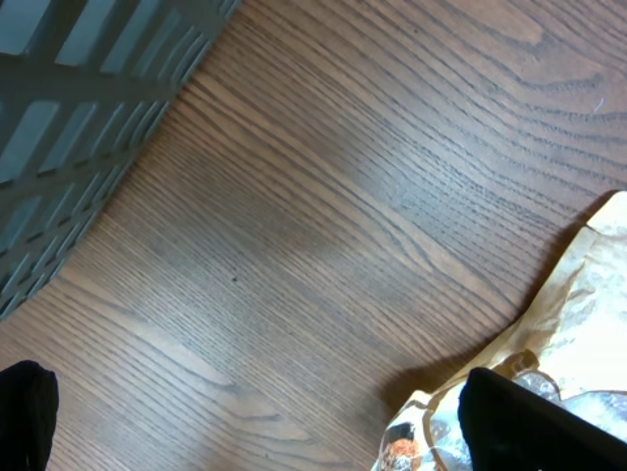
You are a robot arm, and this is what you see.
How far to the left or right of where the gripper is pointing is the beige snack bag at (579, 326) (inches)? Reply in plain English.
Answer: 7.1 in to the right, roughly.
From the tips of the fingers, how far forward along the approach axis is the beige snack bag at (579, 326) (inches)? Reply in plain English.
Answer: Estimated 4.5 in.
